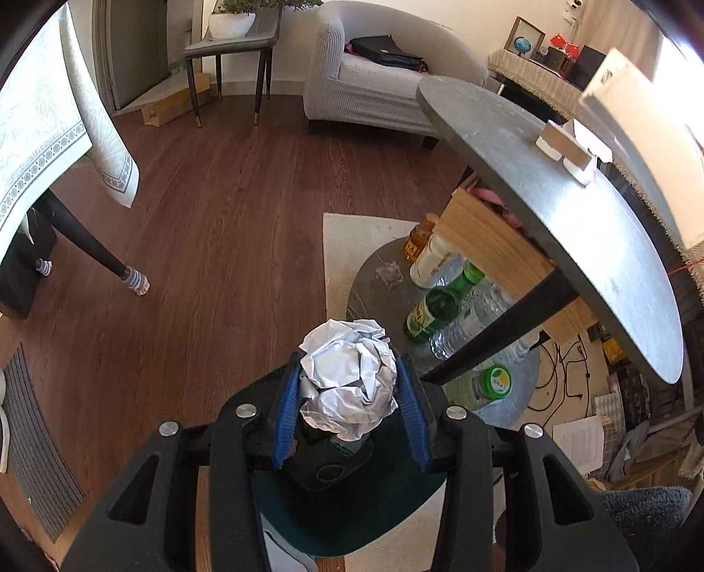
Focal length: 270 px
<question>Give me the depth of the crumpled white paper ball @ column 348, row 379. Give it in mm.</question>
<answer>Depth: 103 mm.</answer>
<question>Is the distance from the camera to point column 231, row 382 greater than the distance to point column 275, row 313? Answer yes or no.</question>
<answer>No.</answer>
<question>I need to know: is point column 246, row 355 nearer the camera than point column 471, row 313 is? Answer yes or no.</question>
<answer>No.</answer>
<question>Point column 386, row 269 or point column 258, row 219, which one's closer?</question>
<answer>Point column 386, row 269, it seems.</answer>
<question>Next, the distance between point column 246, row 355 and the crumpled white paper ball @ column 348, row 379. Give it in mm.</question>
<answer>Around 509 mm.</answer>
<question>Does the gap between the lens and point column 468, row 401 exceed 100 mm? Answer yes or no.</question>
<answer>Yes.</answer>
<question>Any idea how far point column 275, row 313 is from point column 386, row 269 in mm?</question>
<answer>Estimated: 271 mm.</answer>
<question>Point column 258, row 219 from point column 471, row 313, distance in mm?</question>
<answer>That's roughly 628 mm.</answer>
